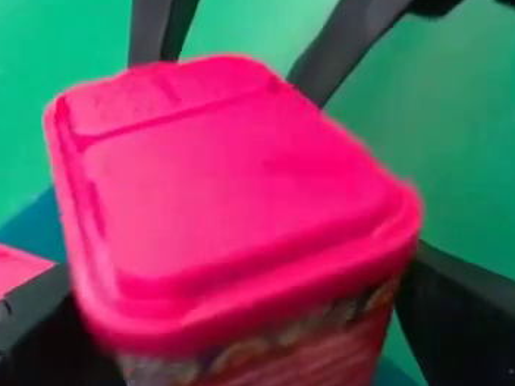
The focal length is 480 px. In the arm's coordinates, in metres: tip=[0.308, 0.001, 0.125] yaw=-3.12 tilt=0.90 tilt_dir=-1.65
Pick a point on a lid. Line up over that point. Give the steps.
Lid: at (239, 217)
Going straight down, the gripper lands at: (253, 261)
Offset right in the image ≈ -0.011 m
Offset up in the image ≈ -0.010 m, after correcting for the viewing angle (in raw pixels, the point is above the landing spot)
Image right, in the arm's axes = (cos(yaw), sin(yaw)) = (cos(-3.12), sin(-3.12)) = (-1.000, -0.022)
Image up, in the arm's axes = (-sin(yaw), cos(yaw)) = (0.022, -1.000)
Move = offset right × image right + offset up × image up = -0.011 × (-1.000, -0.022) + (-0.010) × (0.022, -1.000) = (0.011, 0.010) m
Goal = tip + move = (0.308, 0.001) + (0.011, 0.010) = (0.319, 0.011) m
Distance to move = √(0.011² + 0.010²) = 0.015 m
Lined up already (within 0.02 m)? 0.015 < 0.02, so yes
